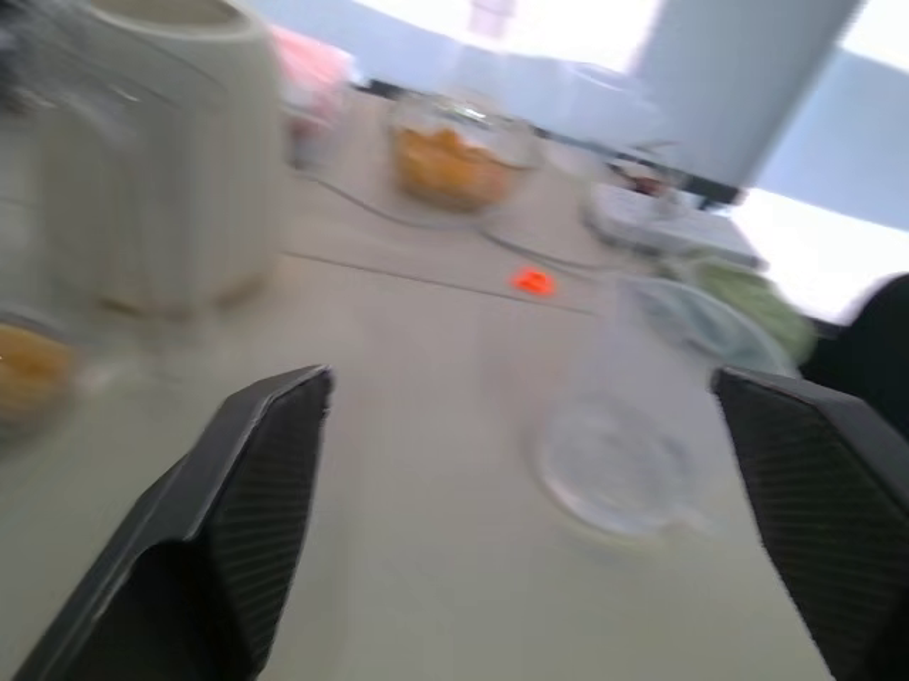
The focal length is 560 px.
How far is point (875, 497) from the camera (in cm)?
6.2
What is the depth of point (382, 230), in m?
0.45
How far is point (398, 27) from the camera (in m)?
0.84
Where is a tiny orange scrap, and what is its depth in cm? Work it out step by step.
Location: (534, 283)
Edges: (515, 276), (554, 289)
Apparent size = sqrt((554 - 515)^2 + (289 - 276)^2) = 41 px
Physical size ≈ 3.5 cm
Depth = focal length * physical size / apparent size = 560 * 3.5 / 41 = 47.8 cm
